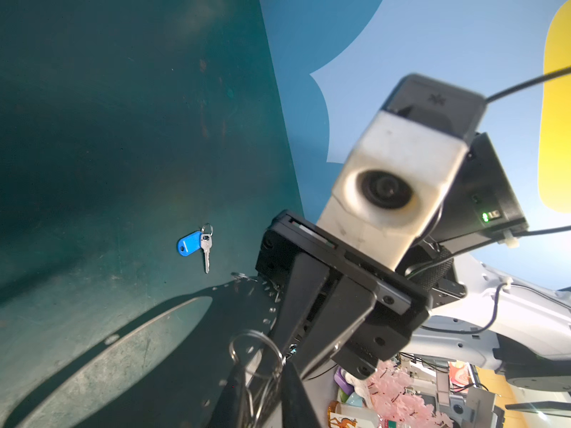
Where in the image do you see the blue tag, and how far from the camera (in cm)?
[189, 243], 30.7 cm

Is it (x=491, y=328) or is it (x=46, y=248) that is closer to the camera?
(x=46, y=248)

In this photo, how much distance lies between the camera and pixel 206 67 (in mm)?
395

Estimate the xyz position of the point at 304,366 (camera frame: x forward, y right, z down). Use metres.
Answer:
(0.106, 0.008, 0.066)

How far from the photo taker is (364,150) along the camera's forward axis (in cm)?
7.8

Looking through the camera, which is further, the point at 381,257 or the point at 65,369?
the point at 65,369

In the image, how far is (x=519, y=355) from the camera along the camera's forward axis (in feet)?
0.998

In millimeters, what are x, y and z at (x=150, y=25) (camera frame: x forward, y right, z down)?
(306, -170, -216)

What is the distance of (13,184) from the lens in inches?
6.46

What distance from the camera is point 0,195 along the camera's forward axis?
0.157m

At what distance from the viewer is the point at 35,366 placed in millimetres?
154

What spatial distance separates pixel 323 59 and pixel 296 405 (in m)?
0.718

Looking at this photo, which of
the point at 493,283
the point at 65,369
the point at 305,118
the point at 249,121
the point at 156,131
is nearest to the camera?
the point at 65,369

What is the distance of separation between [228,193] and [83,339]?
10.42 inches

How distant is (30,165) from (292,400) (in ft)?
0.810

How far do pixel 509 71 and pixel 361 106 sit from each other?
0.874 feet

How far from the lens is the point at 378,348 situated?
0.141m

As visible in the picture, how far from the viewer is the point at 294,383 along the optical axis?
0.076 m

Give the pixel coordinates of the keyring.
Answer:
(235, 350)
